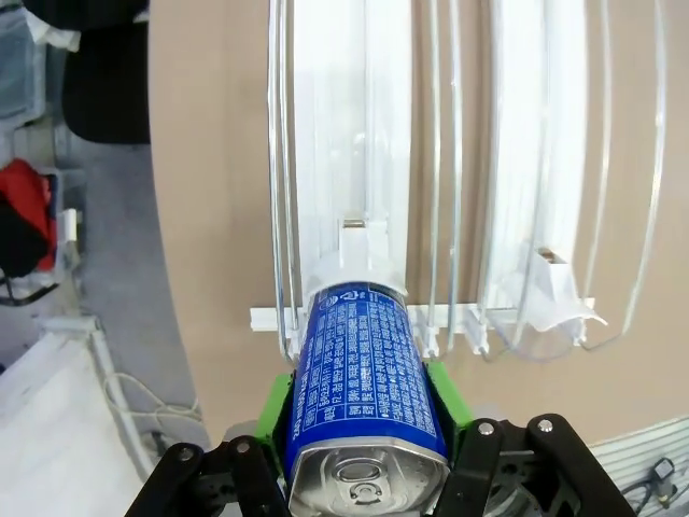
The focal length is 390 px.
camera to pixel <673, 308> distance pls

Maybe 25.8 cm.

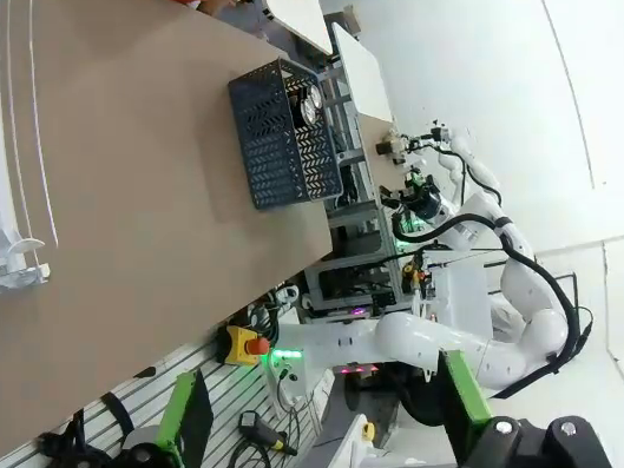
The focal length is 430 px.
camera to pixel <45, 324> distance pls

Maybe 39.8 cm.

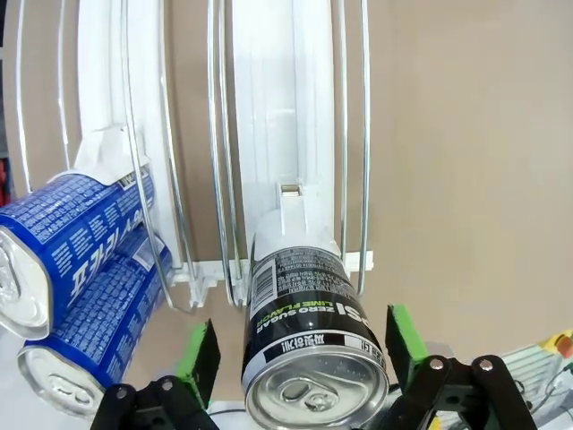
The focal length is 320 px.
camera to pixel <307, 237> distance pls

Maybe 18.1 cm.

